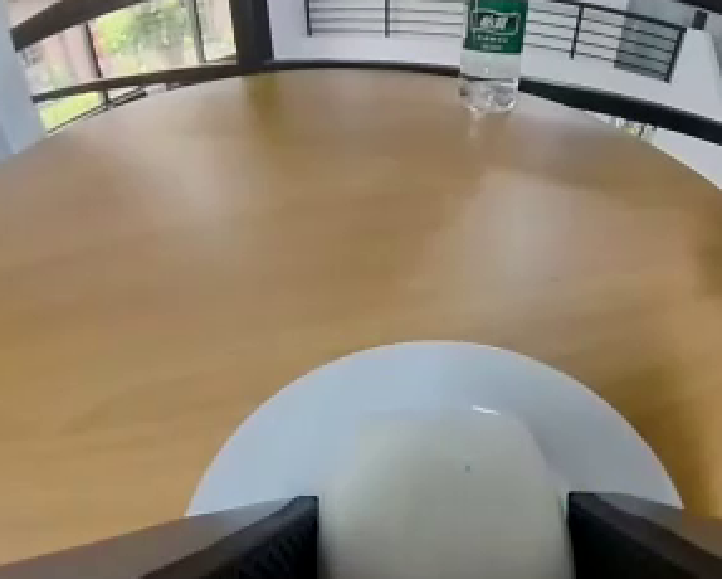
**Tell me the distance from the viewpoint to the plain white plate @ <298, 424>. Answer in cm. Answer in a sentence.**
The distance from the camera to the plain white plate @ <298, 424> is 12.4 cm.

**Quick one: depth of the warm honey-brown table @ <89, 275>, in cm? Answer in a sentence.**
The camera sees the warm honey-brown table @ <89, 275> at a depth of 22.0 cm.

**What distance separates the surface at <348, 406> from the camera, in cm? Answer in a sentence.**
Looking through the camera, the surface at <348, 406> is about 12.7 cm away.

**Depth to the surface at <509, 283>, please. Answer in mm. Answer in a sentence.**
The estimated depth of the surface at <509, 283> from the camera is 176 mm.

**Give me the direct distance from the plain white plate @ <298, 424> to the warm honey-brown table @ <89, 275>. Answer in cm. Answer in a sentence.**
The straight-line distance between the plain white plate @ <298, 424> and the warm honey-brown table @ <89, 275> is 18.4 cm.

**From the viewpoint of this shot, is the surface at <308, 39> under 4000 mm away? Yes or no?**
no

